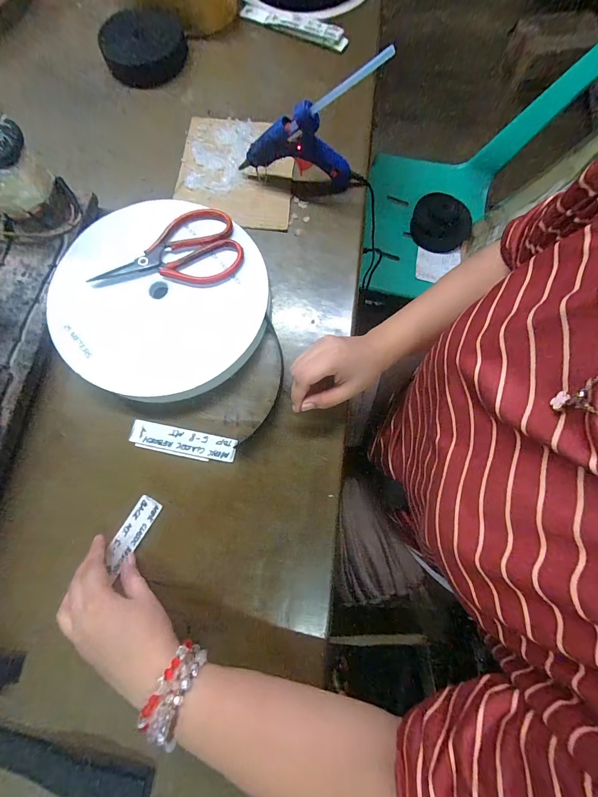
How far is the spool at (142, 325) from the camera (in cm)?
39.7
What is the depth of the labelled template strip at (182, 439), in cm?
37.4
